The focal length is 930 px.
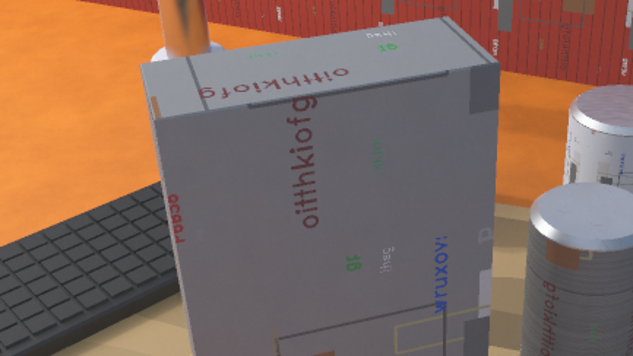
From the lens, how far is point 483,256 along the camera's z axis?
44.8 centimetres

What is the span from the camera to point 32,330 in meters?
0.605

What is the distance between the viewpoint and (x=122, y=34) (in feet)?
3.642

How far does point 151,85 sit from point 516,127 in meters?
0.510

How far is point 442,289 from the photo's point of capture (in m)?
0.451

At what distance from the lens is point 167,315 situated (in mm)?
636

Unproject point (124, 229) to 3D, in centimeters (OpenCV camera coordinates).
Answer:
(-14.5, 3.9, 70.4)

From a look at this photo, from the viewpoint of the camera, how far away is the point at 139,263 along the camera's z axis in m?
0.663

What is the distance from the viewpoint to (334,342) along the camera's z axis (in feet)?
1.475

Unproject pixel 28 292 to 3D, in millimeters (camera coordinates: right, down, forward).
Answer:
(-200, 80, 647)

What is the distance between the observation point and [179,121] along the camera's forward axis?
1.226 ft

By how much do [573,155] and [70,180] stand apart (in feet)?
1.409

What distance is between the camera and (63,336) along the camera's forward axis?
607 millimetres

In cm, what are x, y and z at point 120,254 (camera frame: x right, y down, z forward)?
(-14.2, 5.6, 67.5)
